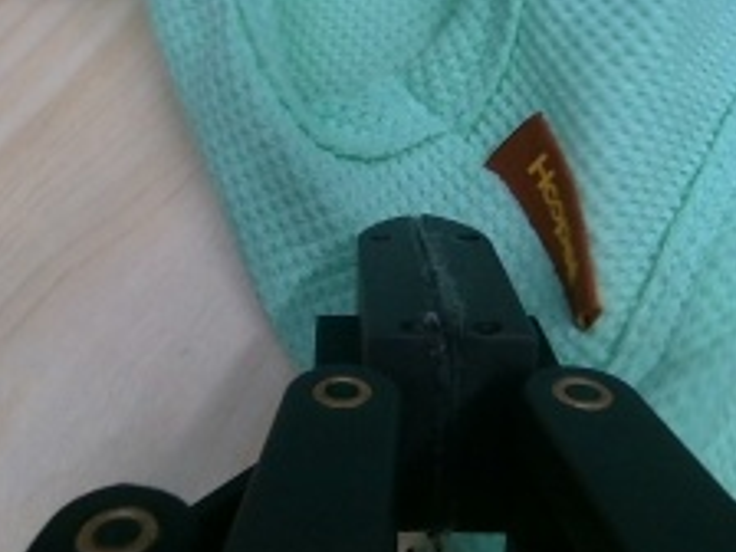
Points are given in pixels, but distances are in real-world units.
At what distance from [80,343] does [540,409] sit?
78 millimetres

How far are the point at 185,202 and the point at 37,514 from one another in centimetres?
5.4

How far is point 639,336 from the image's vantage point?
0.099 m

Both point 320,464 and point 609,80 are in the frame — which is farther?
point 609,80

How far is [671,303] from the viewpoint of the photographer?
0.343 ft

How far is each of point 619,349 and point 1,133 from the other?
0.110 meters

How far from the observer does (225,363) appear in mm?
115

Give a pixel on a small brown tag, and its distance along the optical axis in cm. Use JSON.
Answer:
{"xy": [550, 211], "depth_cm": 9.8}

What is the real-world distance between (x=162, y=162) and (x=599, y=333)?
7.8cm

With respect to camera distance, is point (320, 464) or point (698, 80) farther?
point (698, 80)

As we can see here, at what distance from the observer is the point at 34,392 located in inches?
4.49

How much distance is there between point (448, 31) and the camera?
126mm

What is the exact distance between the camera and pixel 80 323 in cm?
11.7

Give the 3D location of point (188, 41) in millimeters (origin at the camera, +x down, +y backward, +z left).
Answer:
(-42, -123, 32)

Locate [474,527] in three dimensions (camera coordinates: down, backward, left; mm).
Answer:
(27, -79, -12)

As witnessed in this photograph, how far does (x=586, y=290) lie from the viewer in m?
0.097

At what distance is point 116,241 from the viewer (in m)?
0.120

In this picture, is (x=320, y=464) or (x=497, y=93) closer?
(x=320, y=464)
